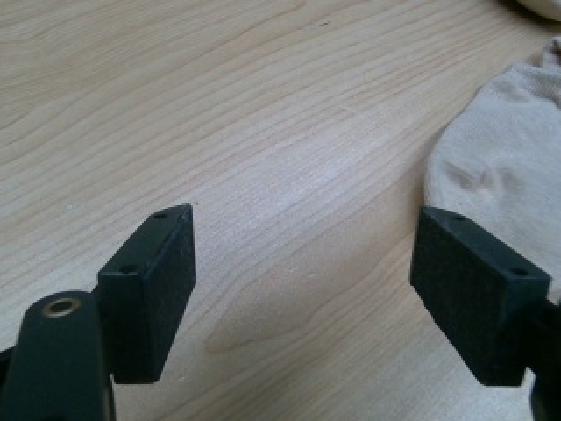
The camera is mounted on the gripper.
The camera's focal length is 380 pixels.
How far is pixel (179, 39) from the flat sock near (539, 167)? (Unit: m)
0.184m

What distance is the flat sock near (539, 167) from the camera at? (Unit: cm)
17.3cm

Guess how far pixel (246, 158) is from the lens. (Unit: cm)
16.3cm

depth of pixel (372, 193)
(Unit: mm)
160mm

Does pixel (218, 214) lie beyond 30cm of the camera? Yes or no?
no

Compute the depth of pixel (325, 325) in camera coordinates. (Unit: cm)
13.2cm

